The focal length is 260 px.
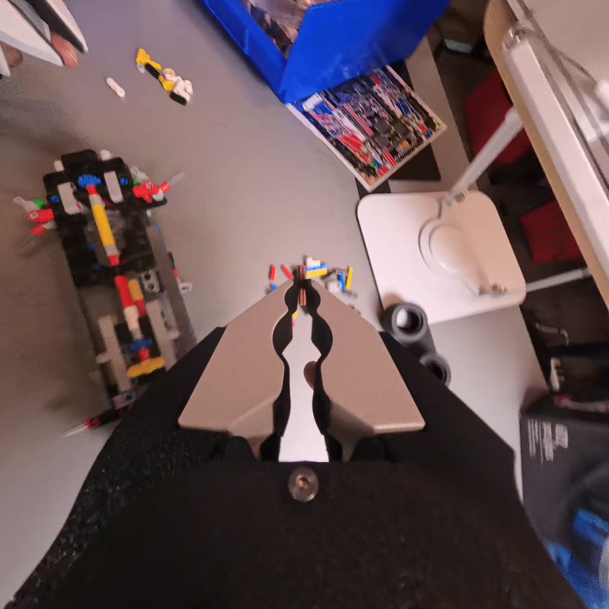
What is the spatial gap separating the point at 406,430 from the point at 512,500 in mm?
22

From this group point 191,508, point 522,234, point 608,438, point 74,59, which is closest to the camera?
point 191,508

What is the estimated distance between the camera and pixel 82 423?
0.198 m

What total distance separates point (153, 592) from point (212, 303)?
221mm

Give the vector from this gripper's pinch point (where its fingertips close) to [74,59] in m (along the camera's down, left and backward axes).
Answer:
(-0.167, 0.171, -0.037)

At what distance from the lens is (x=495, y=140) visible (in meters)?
0.246

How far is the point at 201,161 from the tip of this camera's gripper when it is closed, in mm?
217

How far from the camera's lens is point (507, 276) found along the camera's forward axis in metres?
0.341

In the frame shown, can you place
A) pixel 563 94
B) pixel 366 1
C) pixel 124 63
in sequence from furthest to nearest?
pixel 124 63
pixel 366 1
pixel 563 94

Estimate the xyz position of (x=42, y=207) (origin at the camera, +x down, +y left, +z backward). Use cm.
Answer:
(-7.3, 19.6, -19.1)

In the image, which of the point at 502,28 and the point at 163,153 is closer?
the point at 502,28

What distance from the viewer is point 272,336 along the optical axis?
0.301 ft

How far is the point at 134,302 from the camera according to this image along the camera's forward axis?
0.640 ft

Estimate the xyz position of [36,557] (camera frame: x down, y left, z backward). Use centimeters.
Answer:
(17.3, 18.3, -17.4)

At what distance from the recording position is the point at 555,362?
3.491ft

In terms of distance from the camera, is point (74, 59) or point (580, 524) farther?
point (580, 524)

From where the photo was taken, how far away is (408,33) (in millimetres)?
350

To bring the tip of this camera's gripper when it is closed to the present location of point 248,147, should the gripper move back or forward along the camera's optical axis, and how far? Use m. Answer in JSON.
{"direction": "forward", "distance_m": 0.143}

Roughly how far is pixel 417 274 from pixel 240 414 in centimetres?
29.2

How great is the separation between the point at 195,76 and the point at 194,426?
0.394 m

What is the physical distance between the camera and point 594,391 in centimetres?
28.1

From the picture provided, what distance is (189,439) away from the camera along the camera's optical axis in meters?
0.061

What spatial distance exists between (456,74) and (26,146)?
2.375 m

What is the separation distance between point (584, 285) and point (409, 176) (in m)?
1.836

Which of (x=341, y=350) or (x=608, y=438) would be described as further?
(x=608, y=438)

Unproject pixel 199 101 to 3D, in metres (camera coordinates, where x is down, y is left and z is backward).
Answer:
(-0.233, 0.121, -0.293)

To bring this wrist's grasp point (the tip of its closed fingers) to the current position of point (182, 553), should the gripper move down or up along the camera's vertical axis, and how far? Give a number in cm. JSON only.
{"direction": "down", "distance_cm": 5.5}
